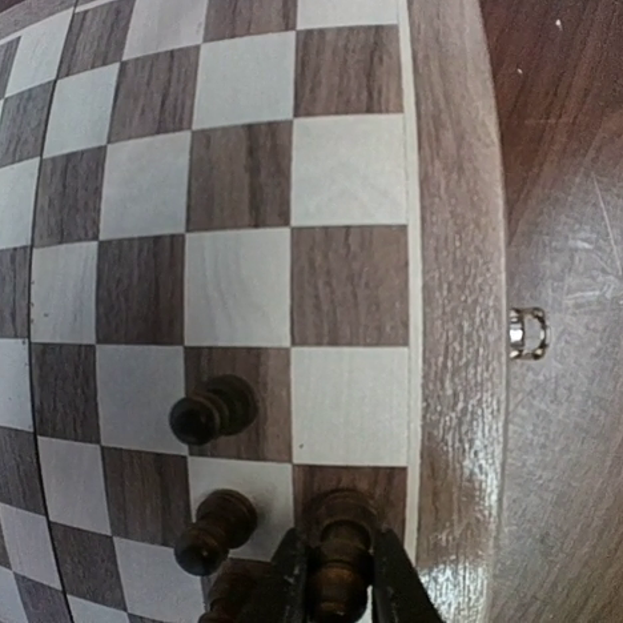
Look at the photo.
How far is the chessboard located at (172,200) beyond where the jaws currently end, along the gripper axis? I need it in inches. 2.2
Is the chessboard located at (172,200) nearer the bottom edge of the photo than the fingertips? no
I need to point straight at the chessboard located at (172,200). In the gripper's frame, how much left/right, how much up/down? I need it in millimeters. left 47; up 68
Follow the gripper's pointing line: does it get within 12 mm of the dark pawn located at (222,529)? no
